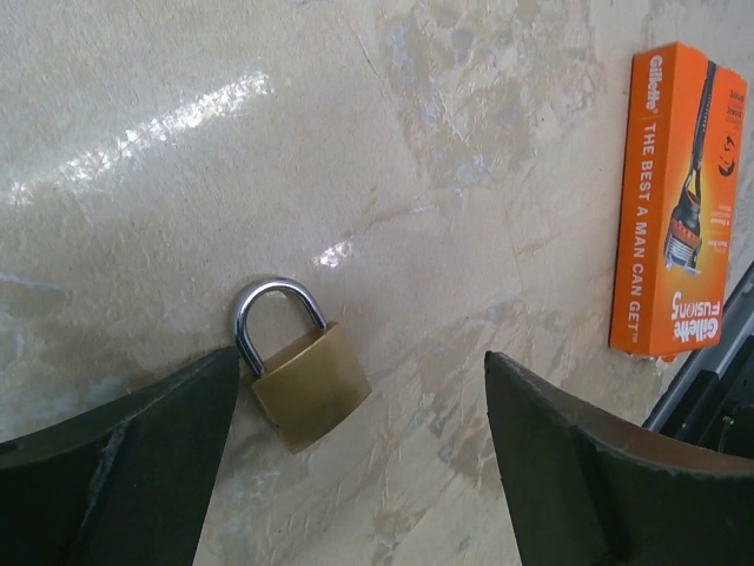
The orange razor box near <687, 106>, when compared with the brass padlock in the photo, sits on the right.
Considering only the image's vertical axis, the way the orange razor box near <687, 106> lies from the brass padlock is up.
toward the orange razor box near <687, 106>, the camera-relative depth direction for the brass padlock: farther
